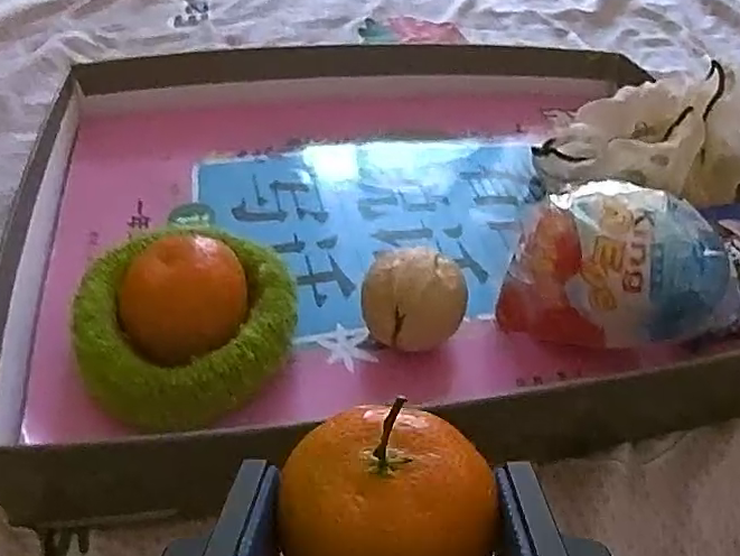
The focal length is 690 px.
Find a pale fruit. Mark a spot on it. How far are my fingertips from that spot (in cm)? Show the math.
Where the fingertips would meet: pixel (392, 482), depth ≈ 13.1 cm
Pale fruit: pixel (414, 297), depth ≈ 20.6 cm
Ahead = object depth − fingertip depth = 20.6 − 13.1 = 7.5 cm
Right of the fingertips ≈ 0.7 cm
Down from the fingertips ≈ -3.6 cm
Total distance = √(ahead² + right² + down²) = √(7.5² + 0.7² + (-3.6)²) = 8.3 cm
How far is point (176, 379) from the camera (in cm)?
18.3
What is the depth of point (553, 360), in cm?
22.6
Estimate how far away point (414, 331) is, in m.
0.21
